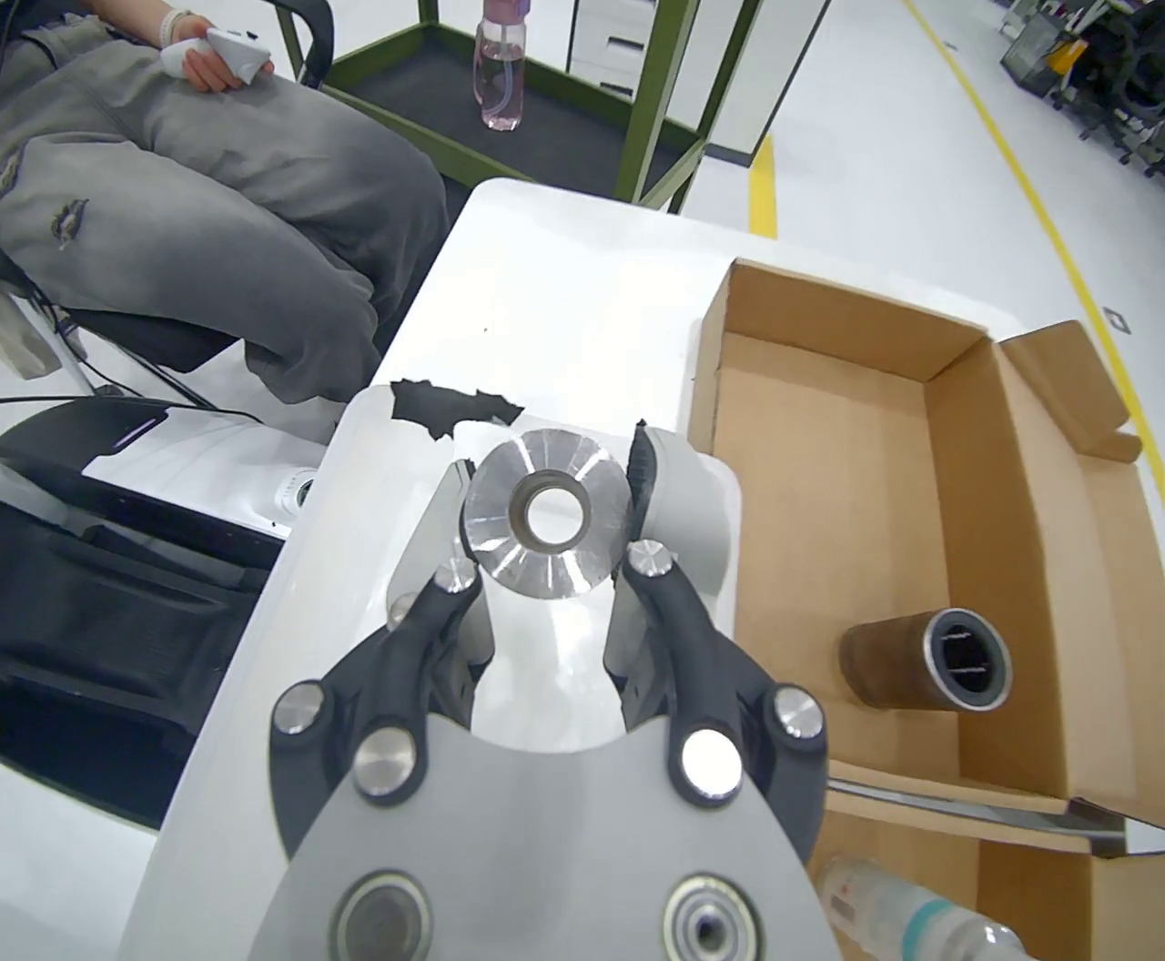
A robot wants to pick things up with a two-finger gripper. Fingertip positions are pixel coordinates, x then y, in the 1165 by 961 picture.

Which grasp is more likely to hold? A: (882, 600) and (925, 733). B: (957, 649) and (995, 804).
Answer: A

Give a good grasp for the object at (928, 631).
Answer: [[908, 597], [941, 730]]

